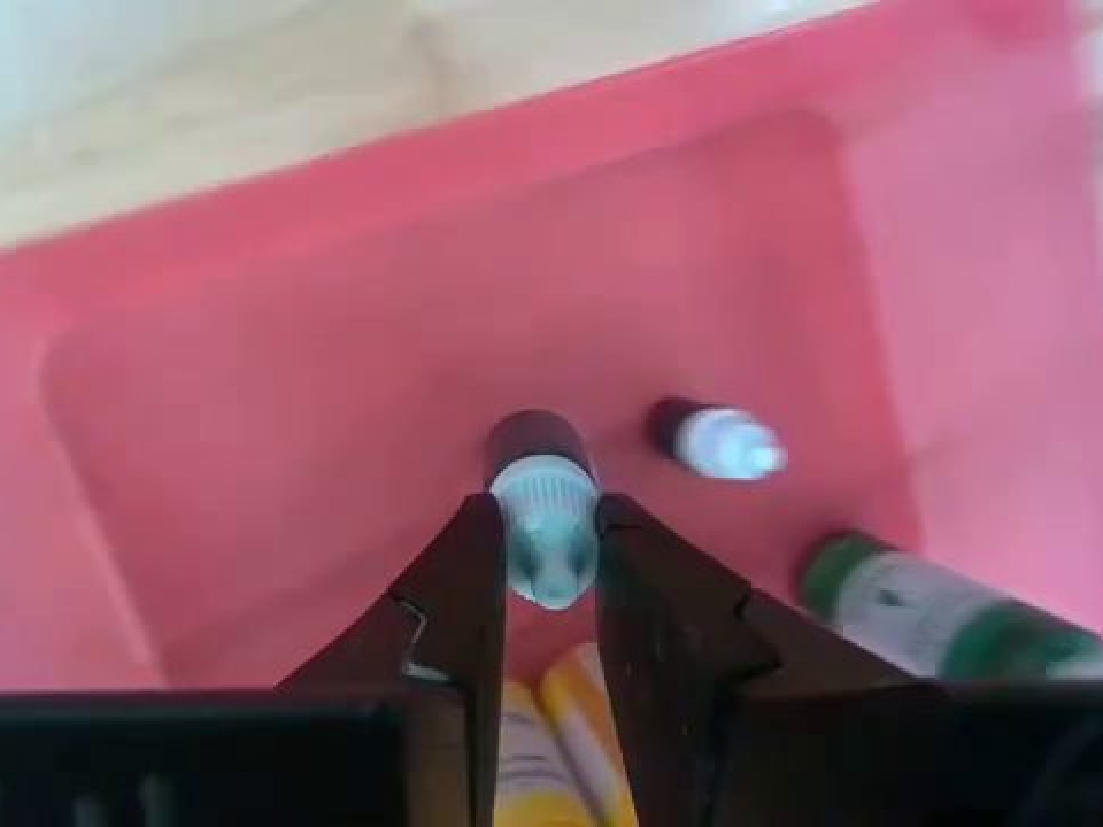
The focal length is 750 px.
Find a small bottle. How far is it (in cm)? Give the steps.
Pixel: (711, 437)
Edges: (710, 477), (722, 407)
Size in pixels = √((722 - 710)² + (477 - 407)²) = 71 px
Real size ≈ 1.8 cm
Distance from the camera = focal length · real size / size in pixels = 750 · 1.8 / 71 = 19.0 cm
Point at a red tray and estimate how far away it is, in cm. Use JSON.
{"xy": [150, 416], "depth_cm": 19.1}
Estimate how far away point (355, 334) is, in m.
0.199
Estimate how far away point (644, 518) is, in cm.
9.8
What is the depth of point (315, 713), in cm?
3.5
